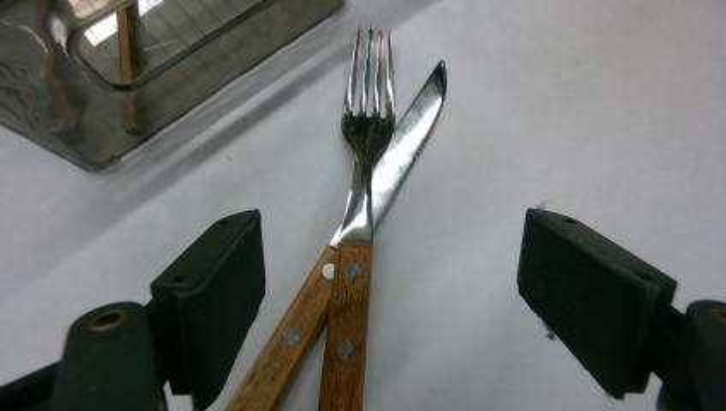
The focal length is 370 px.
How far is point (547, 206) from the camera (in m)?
0.163
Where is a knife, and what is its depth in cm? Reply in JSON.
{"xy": [267, 379], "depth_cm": 13.1}
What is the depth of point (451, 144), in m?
0.171
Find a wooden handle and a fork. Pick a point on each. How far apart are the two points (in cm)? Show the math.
Wooden handle: pixel (343, 365), depth ≈ 13.0 cm
Fork: pixel (368, 117), depth ≈ 17.2 cm
Offset in the image plane ≈ 9.7 cm
Depth offset = 17.2 − 13.0 = 4.2 cm
Total distance = √(offset in the image plane² + depth offset²) = √(9.7² + 4.2²) = 10.6 cm
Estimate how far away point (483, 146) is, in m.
0.171
